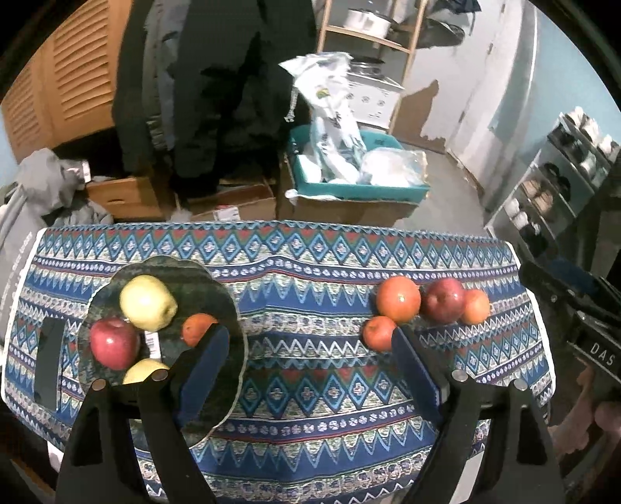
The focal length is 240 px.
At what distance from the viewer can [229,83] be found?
0.389 meters

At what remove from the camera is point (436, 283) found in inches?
12.84

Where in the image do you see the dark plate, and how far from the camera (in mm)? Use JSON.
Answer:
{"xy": [205, 292], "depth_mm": 283}

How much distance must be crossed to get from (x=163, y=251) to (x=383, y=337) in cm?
34.4

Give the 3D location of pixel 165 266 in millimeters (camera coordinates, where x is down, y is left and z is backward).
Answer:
(8, 193, -280)

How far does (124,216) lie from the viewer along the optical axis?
2.381ft

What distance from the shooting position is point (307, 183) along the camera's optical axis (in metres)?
0.490

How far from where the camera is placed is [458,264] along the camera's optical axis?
41.2 centimetres

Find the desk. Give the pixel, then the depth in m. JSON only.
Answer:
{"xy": [311, 268], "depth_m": 0.345}

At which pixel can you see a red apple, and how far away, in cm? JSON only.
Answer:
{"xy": [115, 343], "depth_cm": 19.7}

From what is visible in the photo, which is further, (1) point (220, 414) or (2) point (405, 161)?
(2) point (405, 161)

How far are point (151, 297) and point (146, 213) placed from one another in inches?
27.12

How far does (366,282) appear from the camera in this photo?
36.0cm

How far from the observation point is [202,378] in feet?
0.250

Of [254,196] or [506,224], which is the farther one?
[506,224]

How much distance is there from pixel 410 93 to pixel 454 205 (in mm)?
849

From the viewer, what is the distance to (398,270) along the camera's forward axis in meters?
0.383

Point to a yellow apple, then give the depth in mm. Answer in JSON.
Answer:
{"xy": [148, 301], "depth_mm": 238}

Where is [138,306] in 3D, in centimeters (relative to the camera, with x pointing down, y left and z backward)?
(5.5, 20.7, -23.2)

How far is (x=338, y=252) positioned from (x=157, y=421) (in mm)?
340
